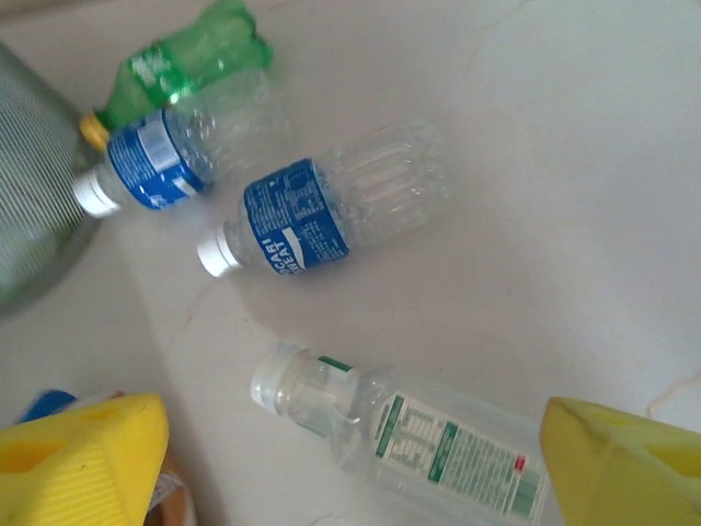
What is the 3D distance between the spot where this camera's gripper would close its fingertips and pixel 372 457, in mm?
120

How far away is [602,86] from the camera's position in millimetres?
291

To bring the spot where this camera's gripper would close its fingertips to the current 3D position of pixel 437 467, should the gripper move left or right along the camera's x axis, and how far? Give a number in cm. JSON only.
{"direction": "right", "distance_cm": 3.8}

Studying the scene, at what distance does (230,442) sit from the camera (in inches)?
10.64

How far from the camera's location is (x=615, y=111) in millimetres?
284

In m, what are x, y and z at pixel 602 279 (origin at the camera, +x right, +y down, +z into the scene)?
(0.150, 0.010, 0.252)

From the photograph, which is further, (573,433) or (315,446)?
(315,446)

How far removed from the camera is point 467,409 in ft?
0.632

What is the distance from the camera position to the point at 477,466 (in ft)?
0.599

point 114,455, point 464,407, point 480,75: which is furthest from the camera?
point 480,75

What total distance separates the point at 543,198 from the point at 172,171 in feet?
0.809

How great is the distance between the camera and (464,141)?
0.989 feet

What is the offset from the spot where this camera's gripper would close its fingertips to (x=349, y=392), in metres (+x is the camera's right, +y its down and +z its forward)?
(-0.001, 0.032, 0.124)

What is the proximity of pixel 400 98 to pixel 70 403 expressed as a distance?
0.310 metres

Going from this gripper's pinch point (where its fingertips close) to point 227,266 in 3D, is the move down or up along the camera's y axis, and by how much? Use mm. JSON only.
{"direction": "up", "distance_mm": 31}

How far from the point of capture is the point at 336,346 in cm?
27.5

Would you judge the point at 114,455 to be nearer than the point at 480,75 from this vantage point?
Yes

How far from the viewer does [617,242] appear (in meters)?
0.257

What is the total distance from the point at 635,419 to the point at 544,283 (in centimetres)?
19.1

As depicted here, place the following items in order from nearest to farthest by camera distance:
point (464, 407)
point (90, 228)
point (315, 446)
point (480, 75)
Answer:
1. point (464, 407)
2. point (315, 446)
3. point (480, 75)
4. point (90, 228)

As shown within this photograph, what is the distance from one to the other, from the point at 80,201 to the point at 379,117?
0.226 metres

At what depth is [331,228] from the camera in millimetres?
247

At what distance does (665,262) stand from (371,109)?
0.219 meters

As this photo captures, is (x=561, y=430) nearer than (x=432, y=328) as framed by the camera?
Yes

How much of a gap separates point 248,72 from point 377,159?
0.401ft

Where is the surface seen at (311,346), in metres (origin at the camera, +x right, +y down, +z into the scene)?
(-0.024, 0.054, 0.278)

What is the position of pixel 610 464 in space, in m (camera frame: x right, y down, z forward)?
(0.044, 0.034, 0.071)
